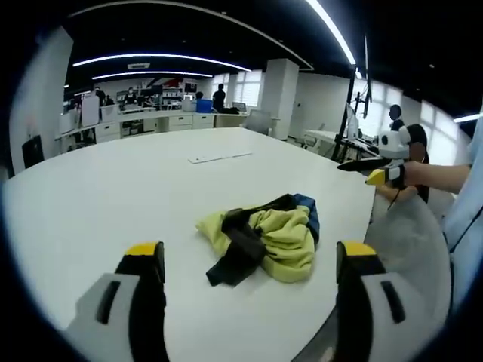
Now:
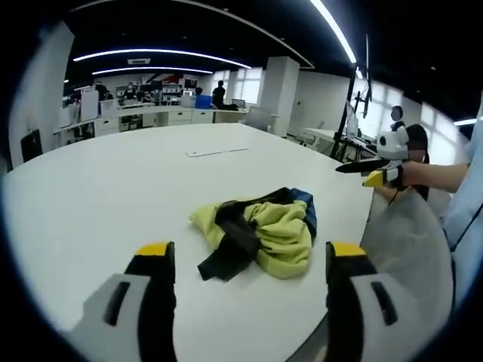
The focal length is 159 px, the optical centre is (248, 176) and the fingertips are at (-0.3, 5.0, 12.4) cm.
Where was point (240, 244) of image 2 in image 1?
[246, 251]
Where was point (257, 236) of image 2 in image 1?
[263, 243]
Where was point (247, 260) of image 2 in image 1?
[253, 266]
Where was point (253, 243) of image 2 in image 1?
[258, 249]
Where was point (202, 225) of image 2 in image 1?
[209, 233]
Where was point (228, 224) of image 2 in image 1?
[234, 232]
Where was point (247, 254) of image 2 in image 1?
[253, 260]
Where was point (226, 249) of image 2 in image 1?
[232, 256]
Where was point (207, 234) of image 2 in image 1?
[213, 242]
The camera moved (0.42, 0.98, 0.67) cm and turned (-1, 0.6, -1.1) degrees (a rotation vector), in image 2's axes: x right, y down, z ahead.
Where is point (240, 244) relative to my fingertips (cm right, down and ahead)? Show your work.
Match in image 1: (246, 251)
Lens distortion: small
With the camera's turn undone = (246, 251) rotated by (1, -0.6, 1.1) degrees = (243, 248)
Parallax in y = 248 - 244 = 4 px, too small to triangulate
Depth: about 19.6 cm
Right of the camera: about -1.1 cm
Down from the camera: about 8.8 cm
Offset = (right, down, depth) - fingertips = (-1.1, 8.8, 19.6) - (-0.3, 5.0, 12.4) = (-0.8, 3.8, 7.2) cm
Between the fingers? no
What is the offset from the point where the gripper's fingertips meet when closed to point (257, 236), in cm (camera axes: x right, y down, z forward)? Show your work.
Match in image 1: (263, 243)
Lens distortion: small
With the camera's turn undone = (263, 243) rotated by (1, -0.6, 1.1) degrees = (260, 240)
Parallax in y = 240 - 236 = 4 px, too small to triangulate
Depth: about 22.7 cm
Right of the camera: about 1.4 cm
Down from the camera: about 8.9 cm
Offset = (right, down, depth) - fingertips = (1.4, 8.9, 22.7) - (-0.3, 5.0, 12.4) = (1.7, 3.9, 10.3) cm
Between the fingers? no
